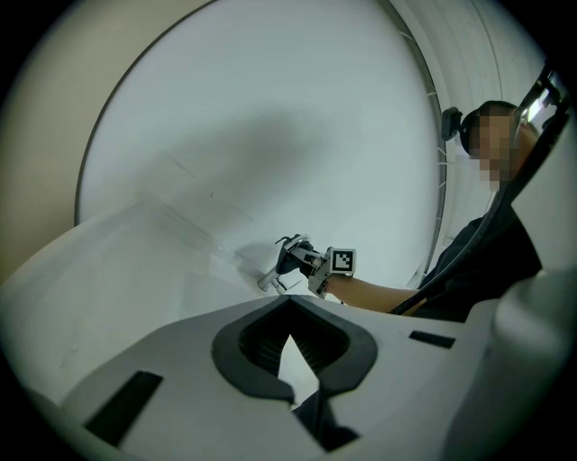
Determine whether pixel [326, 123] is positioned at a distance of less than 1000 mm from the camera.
Yes.
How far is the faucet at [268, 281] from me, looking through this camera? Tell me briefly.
503 mm.
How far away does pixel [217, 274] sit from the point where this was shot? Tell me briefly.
392 mm from the camera.
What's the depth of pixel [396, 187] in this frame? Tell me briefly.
Looks like 726 mm.
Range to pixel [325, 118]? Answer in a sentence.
Pixel [325, 118] sits about 408 mm away.
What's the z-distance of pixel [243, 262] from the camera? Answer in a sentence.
Pixel [243, 262] sits about 499 mm away.
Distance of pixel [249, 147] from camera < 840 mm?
Yes.
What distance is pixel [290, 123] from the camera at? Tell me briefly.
Looks like 377 mm.
